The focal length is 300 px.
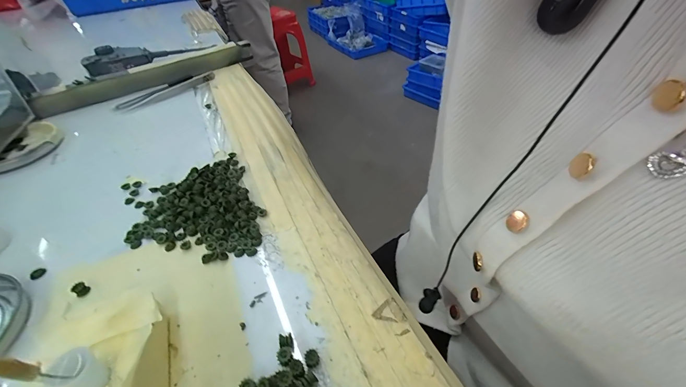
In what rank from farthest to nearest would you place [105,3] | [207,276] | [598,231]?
[105,3] > [207,276] > [598,231]

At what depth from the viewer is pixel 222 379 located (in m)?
0.149

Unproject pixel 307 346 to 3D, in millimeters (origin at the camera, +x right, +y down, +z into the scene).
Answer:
(-19, 81, 159)

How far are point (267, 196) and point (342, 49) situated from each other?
8.999 ft

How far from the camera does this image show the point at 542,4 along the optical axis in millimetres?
139

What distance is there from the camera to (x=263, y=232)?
8.56 inches

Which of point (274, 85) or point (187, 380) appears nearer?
point (187, 380)

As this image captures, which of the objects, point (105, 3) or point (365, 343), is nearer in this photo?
point (365, 343)

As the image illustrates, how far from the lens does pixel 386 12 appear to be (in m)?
2.521

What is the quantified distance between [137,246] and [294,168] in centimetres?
13.1

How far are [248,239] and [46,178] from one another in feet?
0.812

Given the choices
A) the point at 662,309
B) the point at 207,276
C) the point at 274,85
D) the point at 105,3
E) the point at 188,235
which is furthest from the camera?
the point at 274,85

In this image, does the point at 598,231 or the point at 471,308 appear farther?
the point at 471,308

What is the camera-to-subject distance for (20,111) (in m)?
0.338

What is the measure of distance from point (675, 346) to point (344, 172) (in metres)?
1.894

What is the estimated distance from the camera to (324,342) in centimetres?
16.1

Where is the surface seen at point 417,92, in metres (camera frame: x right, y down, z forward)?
(0.471, -0.636, 1.890)

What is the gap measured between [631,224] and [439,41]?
7.527 ft

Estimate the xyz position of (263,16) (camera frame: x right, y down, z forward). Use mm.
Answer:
(-371, -826, 1401)

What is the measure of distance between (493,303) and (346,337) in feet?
0.362

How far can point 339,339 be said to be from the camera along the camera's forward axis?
16.1 cm

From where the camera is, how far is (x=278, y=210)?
0.761 ft

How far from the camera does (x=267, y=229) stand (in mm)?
220
